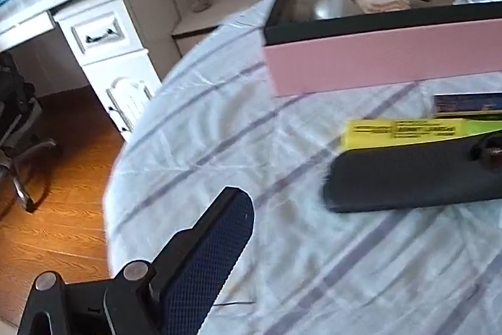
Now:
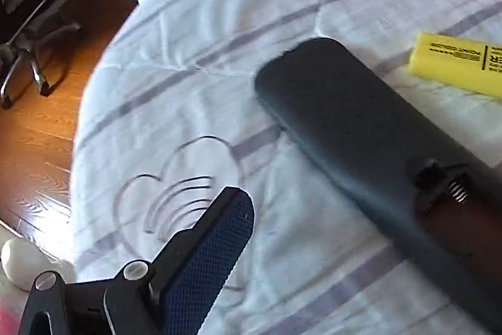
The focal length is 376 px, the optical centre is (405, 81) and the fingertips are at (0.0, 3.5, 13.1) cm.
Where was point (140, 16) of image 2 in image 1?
[141, 132]
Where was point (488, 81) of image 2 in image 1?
[396, 145]
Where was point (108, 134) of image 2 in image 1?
[138, 220]
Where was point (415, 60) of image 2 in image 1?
[346, 141]
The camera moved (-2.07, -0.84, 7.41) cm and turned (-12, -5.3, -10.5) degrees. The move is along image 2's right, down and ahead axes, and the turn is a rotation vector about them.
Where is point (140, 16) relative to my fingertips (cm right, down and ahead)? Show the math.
In image 1: (141, 132)
Lens distortion: too large to triangulate
Depth by eye ≈ 19.6 cm
Right of the camera ≈ -17.2 cm
Down from the camera ≈ -4.2 cm
From the fingertips = (right, down, depth) − fingertips = (-17.2, -4.2, 19.6) − (0.0, 3.5, 13.1) = (-17.2, -7.7, 6.5) cm
Between the fingers? no
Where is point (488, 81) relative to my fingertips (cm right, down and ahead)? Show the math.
In image 1: (396, 145)
Lens distortion: small
With the camera's turn undone = (396, 145) rotated by (12, 5.3, 10.5) degrees = (426, 67)
Shift in x = 426 − 488 = -62 px
Pixels from centre = 426 − 405 = 21 px
Depth = (focal length × move right − pixels from centre × move ahead) / shift = (376 × (-2.07) − 21 × 7.41) / (-62) = (-778.32 − 155.61) / (-62) = -933.93 / (-62) = 15.1 cm
Right of the camera = (x − centre x) × depth / focal length = (488 − 405) × 15.1 / 376 = 3.3 cm
Down from the camera = (y − centre y) × depth / focal length = (81 − 81) × 15.1 / 376 = 0.0 cm
From the fingertips = (right, down, depth) − fingertips = (3.3, 0.0, 15.1) − (0.0, 3.5, 13.1) = (3.3, -3.5, 2.0) cm
Between the fingers? no
